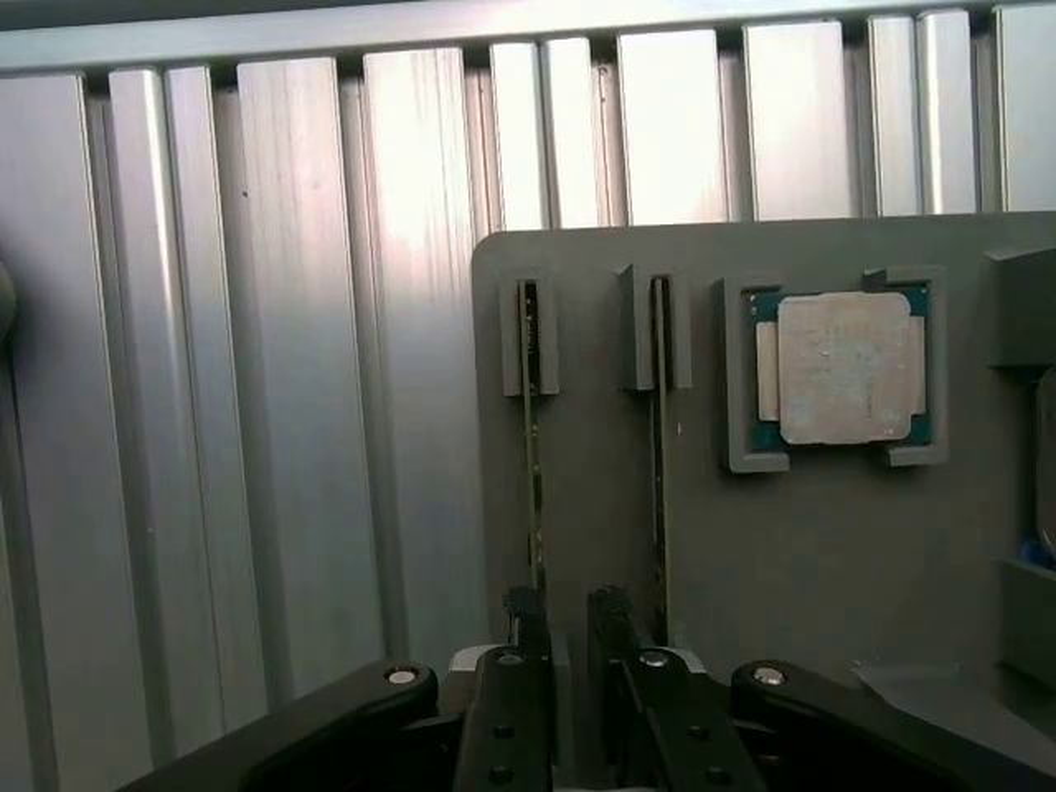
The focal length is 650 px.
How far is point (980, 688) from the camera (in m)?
0.201
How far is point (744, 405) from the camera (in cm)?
18.8
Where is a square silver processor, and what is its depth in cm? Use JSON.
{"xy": [848, 378], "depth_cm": 18.5}
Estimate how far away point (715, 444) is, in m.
0.198
